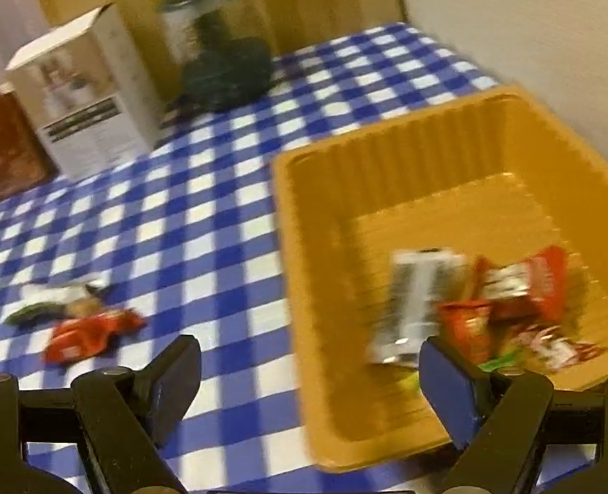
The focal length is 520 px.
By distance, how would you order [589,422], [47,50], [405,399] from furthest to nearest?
[47,50]
[405,399]
[589,422]

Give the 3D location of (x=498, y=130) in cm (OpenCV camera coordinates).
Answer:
(15.7, -9.3, 40.3)

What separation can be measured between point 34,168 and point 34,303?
11.86 inches

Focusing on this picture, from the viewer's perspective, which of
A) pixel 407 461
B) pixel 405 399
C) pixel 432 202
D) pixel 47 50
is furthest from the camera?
pixel 47 50

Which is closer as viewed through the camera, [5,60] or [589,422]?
[589,422]

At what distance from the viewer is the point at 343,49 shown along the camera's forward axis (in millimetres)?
723

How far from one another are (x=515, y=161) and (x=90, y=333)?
14.42 inches

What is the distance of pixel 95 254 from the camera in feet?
1.70

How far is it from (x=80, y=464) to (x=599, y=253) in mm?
367

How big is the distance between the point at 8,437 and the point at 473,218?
1.217ft

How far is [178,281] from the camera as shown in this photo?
0.44m

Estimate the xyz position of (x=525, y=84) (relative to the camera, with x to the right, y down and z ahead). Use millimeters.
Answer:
(222, -161, 485)

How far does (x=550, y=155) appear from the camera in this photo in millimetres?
350

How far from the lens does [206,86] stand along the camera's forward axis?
2.110ft

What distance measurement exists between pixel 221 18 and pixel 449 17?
0.930 feet

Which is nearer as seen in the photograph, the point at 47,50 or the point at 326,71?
the point at 47,50

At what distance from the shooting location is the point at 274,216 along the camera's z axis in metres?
0.47

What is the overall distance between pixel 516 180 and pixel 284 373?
0.24 metres

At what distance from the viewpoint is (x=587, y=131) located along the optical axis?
15.92 inches

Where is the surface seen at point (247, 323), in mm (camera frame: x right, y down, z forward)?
(-41, 55, 382)

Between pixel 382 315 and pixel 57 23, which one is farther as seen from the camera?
pixel 57 23

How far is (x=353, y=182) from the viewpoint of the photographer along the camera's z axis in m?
0.42

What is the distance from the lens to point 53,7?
0.64m
